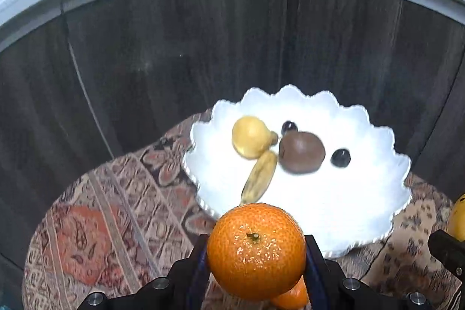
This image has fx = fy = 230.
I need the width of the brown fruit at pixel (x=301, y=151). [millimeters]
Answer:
64 mm
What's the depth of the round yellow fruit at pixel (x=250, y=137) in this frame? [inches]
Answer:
12.1 in
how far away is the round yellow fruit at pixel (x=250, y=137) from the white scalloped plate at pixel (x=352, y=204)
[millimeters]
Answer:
162 mm
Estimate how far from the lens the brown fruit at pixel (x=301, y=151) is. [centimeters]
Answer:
29.3 cm
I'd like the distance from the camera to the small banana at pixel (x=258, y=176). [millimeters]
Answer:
276 mm
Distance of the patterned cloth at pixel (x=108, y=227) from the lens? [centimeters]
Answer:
25.8 cm
